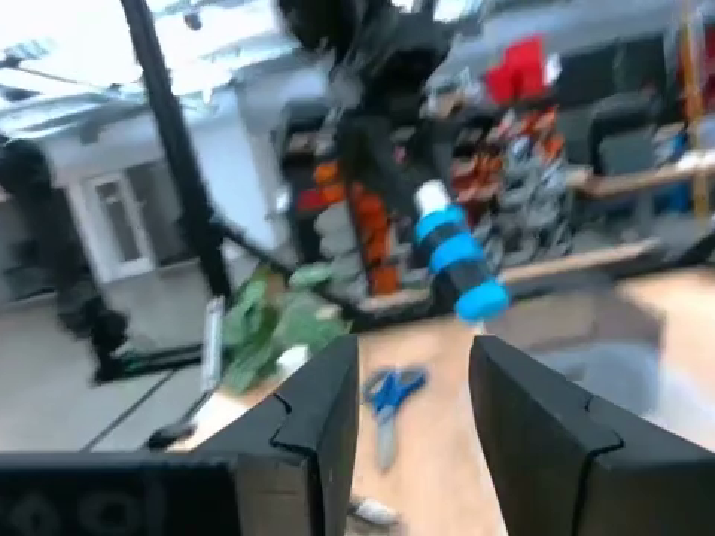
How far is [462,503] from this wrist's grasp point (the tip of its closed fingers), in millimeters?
300

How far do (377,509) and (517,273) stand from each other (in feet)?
1.90

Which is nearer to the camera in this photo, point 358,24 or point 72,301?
point 358,24

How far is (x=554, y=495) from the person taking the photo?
0.07 m

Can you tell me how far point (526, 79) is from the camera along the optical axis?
2.16 m

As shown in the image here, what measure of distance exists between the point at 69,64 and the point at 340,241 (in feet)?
10.79

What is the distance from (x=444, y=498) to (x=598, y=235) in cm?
315.6

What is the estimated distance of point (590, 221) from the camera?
10.134 ft

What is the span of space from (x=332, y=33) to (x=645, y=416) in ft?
1.33

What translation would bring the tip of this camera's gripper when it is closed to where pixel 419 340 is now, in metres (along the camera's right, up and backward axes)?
(0.077, -0.086, -0.585)

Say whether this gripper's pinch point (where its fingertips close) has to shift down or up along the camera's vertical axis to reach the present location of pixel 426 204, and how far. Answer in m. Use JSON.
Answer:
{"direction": "up", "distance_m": 0.063}

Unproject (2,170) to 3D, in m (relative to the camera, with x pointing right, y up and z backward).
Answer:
(-0.519, 0.143, -0.704)

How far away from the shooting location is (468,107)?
1.256 ft

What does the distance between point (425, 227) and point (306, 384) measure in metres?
0.26

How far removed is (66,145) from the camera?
4993 mm

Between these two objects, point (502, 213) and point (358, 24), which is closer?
point (358, 24)

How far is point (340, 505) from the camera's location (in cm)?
8.0

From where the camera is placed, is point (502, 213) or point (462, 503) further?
point (502, 213)

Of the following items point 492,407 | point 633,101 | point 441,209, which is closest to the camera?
point 492,407

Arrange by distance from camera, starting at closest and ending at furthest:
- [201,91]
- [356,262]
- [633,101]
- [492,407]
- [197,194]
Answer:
[492,407], [197,194], [633,101], [356,262], [201,91]

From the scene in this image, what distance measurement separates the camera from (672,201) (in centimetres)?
356.1

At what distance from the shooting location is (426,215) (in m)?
0.33

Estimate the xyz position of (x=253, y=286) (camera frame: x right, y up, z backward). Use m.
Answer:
(-0.152, -0.027, -0.710)

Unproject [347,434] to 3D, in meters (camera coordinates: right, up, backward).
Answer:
(-0.002, -0.029, -0.083)

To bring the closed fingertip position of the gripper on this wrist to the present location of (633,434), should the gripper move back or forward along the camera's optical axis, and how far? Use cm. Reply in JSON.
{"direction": "back", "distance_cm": 4.8}

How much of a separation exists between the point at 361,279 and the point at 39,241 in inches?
88.49

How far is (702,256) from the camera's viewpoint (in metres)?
0.69
